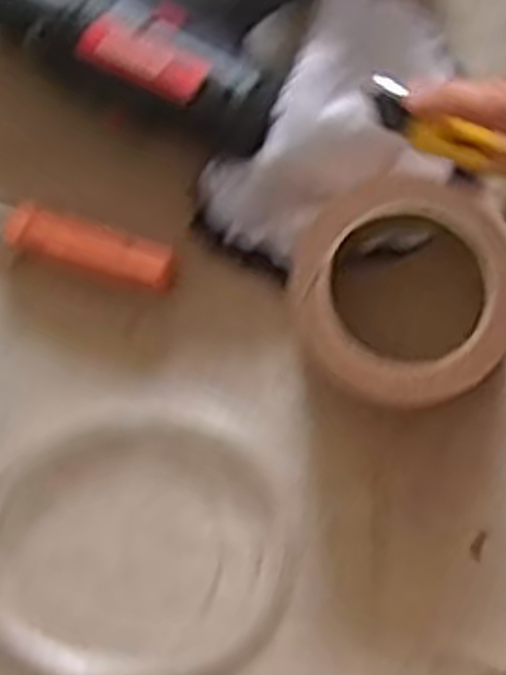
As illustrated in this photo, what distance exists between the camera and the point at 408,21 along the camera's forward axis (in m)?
0.57

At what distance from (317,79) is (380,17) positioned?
0.178 feet

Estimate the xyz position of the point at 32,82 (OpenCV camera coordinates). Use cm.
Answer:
(-11.4, -13.4, 59.4)

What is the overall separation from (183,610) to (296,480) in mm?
83

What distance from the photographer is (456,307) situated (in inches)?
22.05

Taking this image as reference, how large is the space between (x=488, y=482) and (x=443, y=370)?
0.240ft

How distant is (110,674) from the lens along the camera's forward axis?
21.65 inches

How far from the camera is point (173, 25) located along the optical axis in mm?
548

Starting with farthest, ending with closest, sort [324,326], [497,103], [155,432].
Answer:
1. [155,432]
2. [324,326]
3. [497,103]

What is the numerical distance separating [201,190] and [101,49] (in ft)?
0.28

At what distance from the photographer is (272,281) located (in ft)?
1.85

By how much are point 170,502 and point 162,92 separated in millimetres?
205

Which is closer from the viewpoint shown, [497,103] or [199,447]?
[497,103]

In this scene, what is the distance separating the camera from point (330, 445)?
1.815ft

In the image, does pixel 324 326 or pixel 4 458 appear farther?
pixel 4 458

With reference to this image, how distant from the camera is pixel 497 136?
0.43 metres

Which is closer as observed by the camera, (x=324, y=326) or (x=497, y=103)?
(x=497, y=103)

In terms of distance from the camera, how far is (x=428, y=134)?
0.44 meters

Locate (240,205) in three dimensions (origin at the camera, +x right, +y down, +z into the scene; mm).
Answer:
(-6, -68, 567)

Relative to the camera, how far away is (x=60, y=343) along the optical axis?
579 mm

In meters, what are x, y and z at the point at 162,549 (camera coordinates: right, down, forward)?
(-0.043, 0.104, 0.560)

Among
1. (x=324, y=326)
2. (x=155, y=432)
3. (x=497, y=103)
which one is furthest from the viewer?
(x=155, y=432)

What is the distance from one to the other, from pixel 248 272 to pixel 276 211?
1.36 inches
